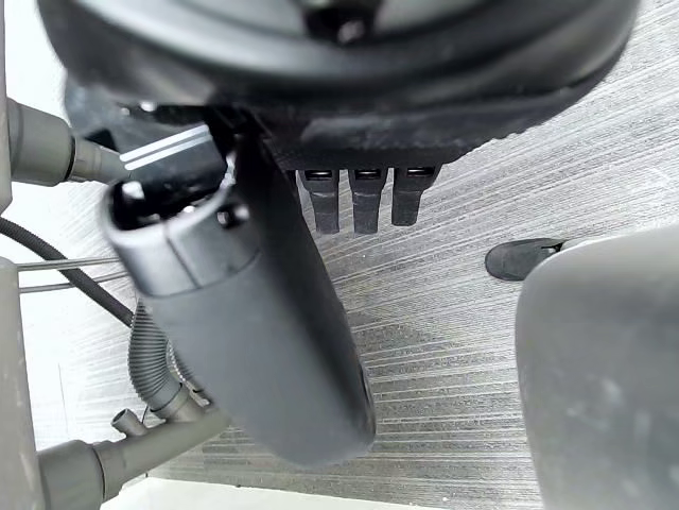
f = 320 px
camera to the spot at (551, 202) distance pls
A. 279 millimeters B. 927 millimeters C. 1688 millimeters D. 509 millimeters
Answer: D
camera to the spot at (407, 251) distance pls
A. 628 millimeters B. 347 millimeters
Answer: A
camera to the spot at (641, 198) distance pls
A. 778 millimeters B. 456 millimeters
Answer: B
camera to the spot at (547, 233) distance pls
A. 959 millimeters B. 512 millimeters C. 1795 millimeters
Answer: B
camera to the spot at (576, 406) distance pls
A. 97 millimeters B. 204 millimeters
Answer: A
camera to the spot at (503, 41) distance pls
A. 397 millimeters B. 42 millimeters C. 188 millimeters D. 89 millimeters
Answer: B
